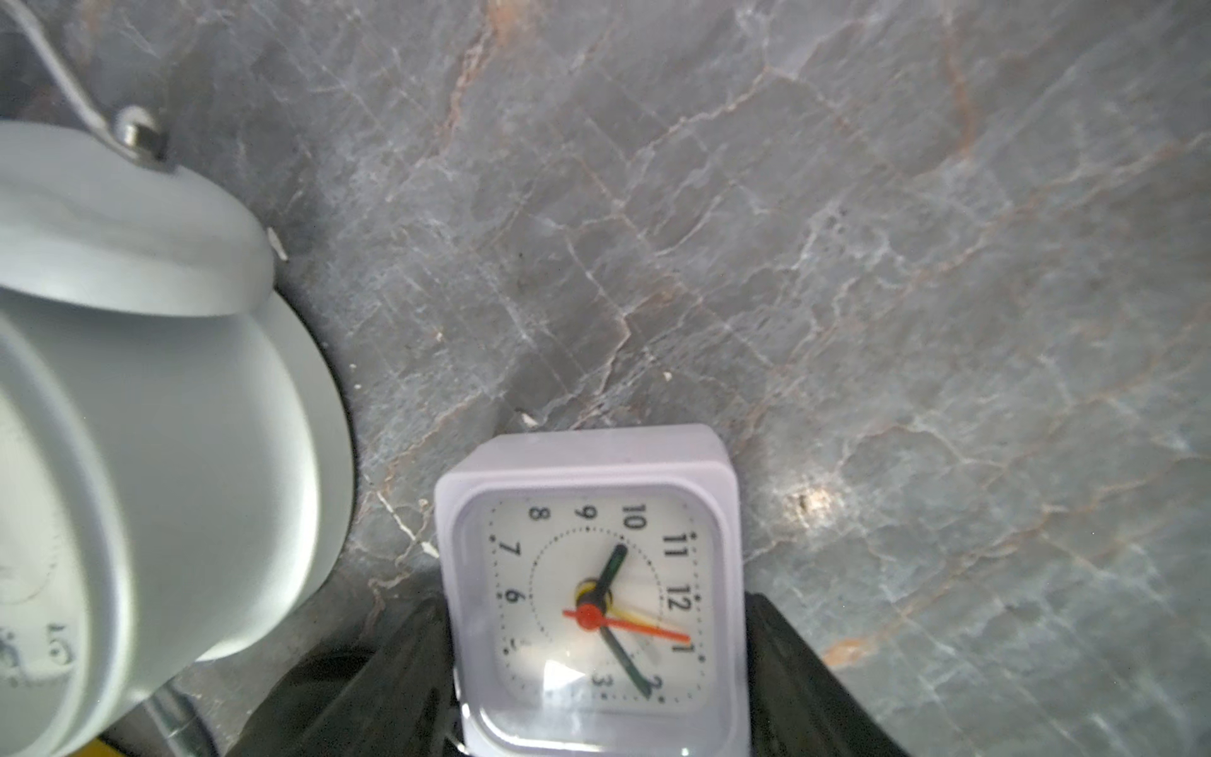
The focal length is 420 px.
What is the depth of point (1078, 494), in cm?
9.2
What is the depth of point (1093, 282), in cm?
8.6
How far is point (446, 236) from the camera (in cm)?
10.6
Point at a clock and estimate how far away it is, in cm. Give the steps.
Pixel: (565, 692)
Endpoints: (448, 604), (742, 589)
Span in pixels = sqrt((742 - 448)^2 + (604 - 589)^2) = 294 px
Physical span: about 5.8 cm
Depth = focal length * physical span / span in pixels = 420 * 5.8 / 294 = 8.3 cm
